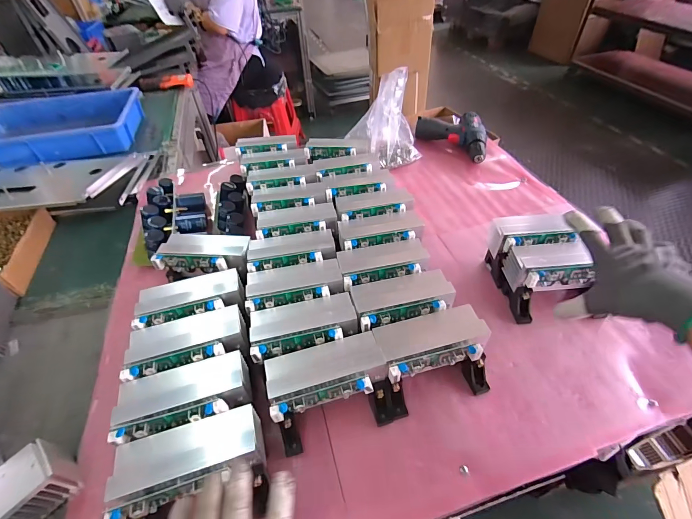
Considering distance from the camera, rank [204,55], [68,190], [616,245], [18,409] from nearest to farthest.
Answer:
1. [616,245]
2. [18,409]
3. [68,190]
4. [204,55]

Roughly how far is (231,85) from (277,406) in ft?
6.18

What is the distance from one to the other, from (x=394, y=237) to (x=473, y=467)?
305 mm

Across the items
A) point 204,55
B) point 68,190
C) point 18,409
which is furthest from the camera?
point 204,55

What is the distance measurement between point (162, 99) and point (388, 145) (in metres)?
0.90

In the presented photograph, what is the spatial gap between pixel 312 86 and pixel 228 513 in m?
2.86

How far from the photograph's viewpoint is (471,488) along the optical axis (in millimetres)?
351

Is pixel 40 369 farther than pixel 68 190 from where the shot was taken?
No

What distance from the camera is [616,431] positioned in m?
0.38

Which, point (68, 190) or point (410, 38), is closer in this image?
point (68, 190)

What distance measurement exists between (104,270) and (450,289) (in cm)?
58.9

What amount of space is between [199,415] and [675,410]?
21.20 inches

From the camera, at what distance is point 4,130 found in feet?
3.29

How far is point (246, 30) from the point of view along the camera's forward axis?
169.9 centimetres

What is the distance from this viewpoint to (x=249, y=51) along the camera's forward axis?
1.76m

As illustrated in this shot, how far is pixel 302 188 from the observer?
2.067 feet

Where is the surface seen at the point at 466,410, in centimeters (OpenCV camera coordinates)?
(14.6, 18.2, 40.8)

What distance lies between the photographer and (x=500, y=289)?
1.751 feet

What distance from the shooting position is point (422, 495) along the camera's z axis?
1.151 feet

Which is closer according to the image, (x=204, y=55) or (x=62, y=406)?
(x=62, y=406)

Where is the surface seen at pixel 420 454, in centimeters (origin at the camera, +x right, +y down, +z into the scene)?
(8.3, 21.8, 37.8)

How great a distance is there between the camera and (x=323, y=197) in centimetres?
60.3

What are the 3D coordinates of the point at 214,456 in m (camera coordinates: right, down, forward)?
(-0.144, 0.215, 0.370)
